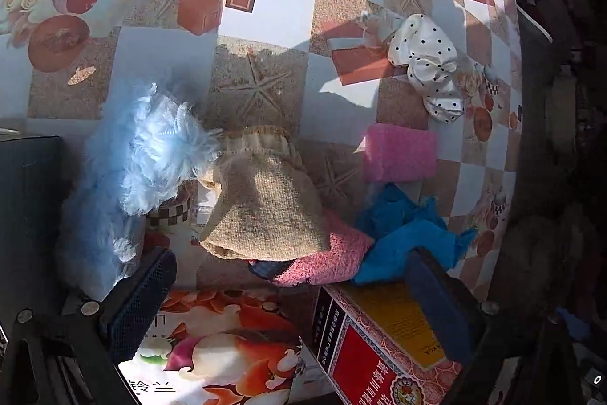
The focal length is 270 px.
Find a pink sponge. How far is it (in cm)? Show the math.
Pixel: (399, 152)
Edge pixels: (400, 126), (400, 181)
Size in the image = 181 - 126 = 55 px
True size: about 4.2 cm
Distance = focal length * true size / size in the image = 270 * 4.2 / 55 = 20.6 cm
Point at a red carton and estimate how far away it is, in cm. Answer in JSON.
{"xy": [386, 349], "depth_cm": 11.8}
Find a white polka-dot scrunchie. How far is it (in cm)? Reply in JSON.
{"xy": [426, 63], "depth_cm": 17.0}
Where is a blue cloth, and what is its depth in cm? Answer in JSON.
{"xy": [408, 233], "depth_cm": 16.1}
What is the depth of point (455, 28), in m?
0.234
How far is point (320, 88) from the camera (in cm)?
19.0
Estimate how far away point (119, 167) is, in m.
0.115
